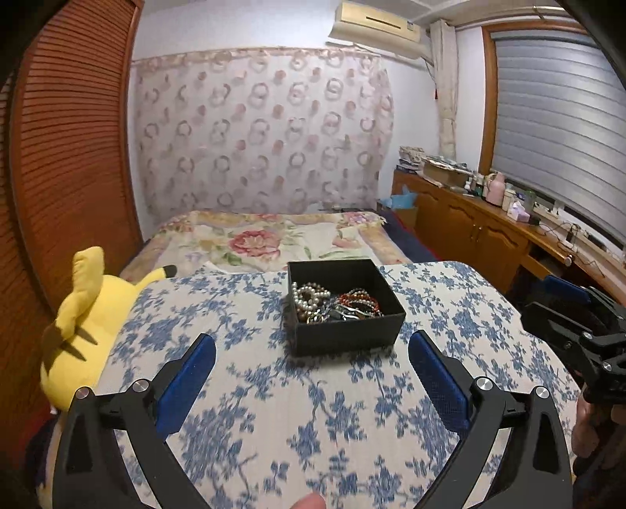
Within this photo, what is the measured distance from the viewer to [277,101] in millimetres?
1640

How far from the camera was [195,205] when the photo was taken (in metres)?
1.919

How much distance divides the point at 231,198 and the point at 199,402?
79.15 inches

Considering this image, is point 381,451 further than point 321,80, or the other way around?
point 321,80

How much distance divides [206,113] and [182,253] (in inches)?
53.76

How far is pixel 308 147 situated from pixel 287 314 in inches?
75.34

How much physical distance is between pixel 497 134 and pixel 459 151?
17.37 inches

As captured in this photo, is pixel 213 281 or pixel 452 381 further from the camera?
pixel 213 281

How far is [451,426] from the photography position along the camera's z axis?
6.1 cm

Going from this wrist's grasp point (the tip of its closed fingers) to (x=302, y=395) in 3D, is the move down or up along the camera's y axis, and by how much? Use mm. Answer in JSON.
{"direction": "down", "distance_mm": 101}

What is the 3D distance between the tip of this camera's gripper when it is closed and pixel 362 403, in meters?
0.150

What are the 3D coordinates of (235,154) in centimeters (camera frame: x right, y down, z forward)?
(-64.7, -94.2, 179.1)

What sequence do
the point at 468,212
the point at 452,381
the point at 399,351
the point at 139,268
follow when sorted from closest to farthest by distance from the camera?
the point at 452,381
the point at 399,351
the point at 139,268
the point at 468,212

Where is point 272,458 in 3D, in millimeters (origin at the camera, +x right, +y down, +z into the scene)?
(-37, 172, 164)

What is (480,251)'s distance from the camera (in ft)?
4.176

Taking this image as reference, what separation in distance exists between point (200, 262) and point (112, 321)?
538mm

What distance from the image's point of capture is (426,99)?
1811mm

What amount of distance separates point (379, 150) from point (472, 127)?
0.928m

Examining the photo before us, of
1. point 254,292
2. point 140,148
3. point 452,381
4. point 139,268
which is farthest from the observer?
point 140,148

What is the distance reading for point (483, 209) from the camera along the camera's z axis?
1.221 m

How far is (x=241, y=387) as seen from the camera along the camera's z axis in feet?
0.748

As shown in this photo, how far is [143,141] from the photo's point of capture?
4.865 feet

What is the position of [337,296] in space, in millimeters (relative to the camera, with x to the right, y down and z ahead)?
(39, 47, 376)

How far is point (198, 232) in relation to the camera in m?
1.146

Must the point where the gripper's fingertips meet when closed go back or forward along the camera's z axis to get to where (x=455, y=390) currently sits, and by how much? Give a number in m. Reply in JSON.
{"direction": "back", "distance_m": 0.065}

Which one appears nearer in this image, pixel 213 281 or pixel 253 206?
pixel 213 281

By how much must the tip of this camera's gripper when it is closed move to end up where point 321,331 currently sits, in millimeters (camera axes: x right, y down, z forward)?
(9, 34, 119)
